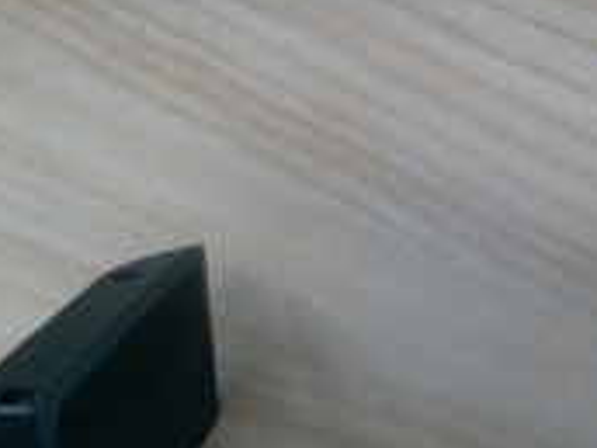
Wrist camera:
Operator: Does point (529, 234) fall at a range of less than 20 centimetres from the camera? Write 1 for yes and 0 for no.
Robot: 1
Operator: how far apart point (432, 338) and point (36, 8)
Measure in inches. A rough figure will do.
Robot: 4
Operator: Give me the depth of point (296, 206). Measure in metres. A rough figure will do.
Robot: 0.12
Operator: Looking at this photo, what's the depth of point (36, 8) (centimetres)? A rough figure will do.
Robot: 15
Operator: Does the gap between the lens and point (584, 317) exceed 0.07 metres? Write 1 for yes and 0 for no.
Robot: 1
